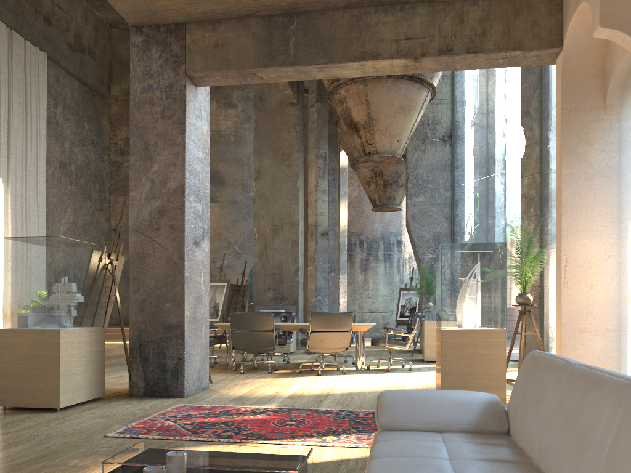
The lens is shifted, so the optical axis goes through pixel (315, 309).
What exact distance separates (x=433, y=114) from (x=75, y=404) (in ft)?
30.8

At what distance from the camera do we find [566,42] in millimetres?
4943

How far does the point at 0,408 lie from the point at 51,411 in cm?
52

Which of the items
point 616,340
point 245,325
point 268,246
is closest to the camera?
point 616,340

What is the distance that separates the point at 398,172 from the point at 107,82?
41.5 feet

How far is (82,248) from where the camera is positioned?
43.5m

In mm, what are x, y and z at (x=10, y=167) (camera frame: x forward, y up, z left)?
(14832, 3904, 8363)

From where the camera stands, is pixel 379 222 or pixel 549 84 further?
pixel 549 84

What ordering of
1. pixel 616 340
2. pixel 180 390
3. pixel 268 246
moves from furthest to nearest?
pixel 268 246, pixel 180 390, pixel 616 340

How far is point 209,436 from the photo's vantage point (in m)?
3.81

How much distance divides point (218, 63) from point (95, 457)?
4.06m

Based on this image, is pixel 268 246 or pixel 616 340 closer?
pixel 616 340

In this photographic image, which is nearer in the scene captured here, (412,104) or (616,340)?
(616,340)

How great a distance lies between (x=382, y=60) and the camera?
524cm

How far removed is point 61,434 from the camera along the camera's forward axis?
12.8 ft

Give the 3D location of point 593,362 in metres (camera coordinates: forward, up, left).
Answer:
(4.98, -0.49, -2.56)

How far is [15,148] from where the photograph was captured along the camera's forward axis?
49.6ft

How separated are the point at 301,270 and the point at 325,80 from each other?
4.37 metres

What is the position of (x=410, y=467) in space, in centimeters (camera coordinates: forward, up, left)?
(180, -52, -32)

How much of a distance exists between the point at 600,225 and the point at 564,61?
5.10 feet

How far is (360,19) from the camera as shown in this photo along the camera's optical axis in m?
5.27

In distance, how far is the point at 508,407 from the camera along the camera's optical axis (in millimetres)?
2374

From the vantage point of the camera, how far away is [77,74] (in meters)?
18.3
